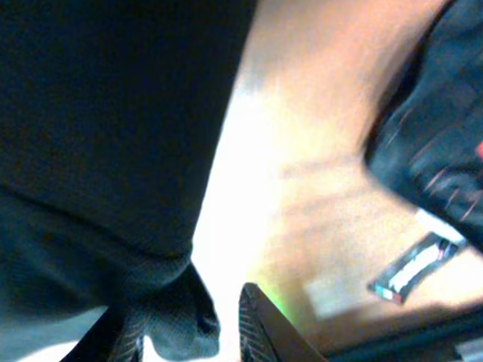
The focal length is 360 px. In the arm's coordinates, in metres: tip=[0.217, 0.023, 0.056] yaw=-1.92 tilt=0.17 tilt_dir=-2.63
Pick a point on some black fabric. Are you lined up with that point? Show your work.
Black fabric: at (32, 98)
Going straight down, the gripper lands at: (169, 185)
Error right in the picture ~ -0.047 m
Error up in the picture ~ 0.040 m
Picture right, in the arm's axes = (cos(yaw), sin(yaw)) = (cos(-1.92), sin(-1.92)) = (-0.342, -0.940)
Picture up, in the arm's axes = (-sin(yaw), cos(yaw)) = (0.940, -0.342)
Move = error right * picture right + error up * picture up = -0.047 * (-0.342, -0.940) + 0.040 * (0.940, -0.342) = (0.054, 0.030) m
Goal = tip + move = (0.217, 0.023) + (0.054, 0.030) = (0.271, 0.053) m
Length of the move = sqrt(0.054**2 + 0.030**2) = 0.062 m
Lined up (within 0.02 m)? 0.062 >= 0.02, so no
